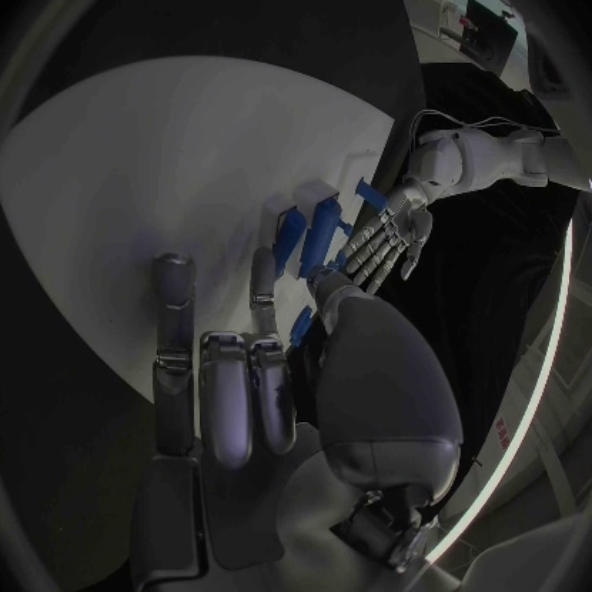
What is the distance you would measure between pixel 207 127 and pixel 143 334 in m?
0.092

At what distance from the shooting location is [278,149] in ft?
0.351

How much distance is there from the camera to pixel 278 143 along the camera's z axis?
105 mm

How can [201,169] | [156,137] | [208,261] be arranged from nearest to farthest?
[156,137]
[201,169]
[208,261]

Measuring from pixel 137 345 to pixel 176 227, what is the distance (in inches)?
2.37

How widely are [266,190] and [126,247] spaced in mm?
86

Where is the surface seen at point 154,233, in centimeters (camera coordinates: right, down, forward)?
(-6.2, -2.3, 7.0)

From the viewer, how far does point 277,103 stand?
87 millimetres

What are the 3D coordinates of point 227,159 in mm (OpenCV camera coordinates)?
(-34, -55, 84)

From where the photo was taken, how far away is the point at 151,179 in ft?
0.190

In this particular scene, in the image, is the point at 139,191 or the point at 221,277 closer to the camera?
the point at 139,191

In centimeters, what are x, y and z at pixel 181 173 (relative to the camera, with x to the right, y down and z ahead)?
(-4.8, -4.3, 6.8)

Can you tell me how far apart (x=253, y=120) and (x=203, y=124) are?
0.028 m

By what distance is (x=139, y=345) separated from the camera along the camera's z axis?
0.088 m

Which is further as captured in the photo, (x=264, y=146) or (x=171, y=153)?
(x=264, y=146)

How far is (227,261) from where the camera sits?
0.126 meters

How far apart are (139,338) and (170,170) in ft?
0.245

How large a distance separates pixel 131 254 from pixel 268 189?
0.287 feet

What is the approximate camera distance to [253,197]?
0.373 feet

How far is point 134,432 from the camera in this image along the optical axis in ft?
0.376

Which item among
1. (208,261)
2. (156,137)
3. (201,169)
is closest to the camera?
(156,137)

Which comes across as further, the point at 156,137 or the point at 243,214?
the point at 243,214

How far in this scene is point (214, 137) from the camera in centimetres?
7.2
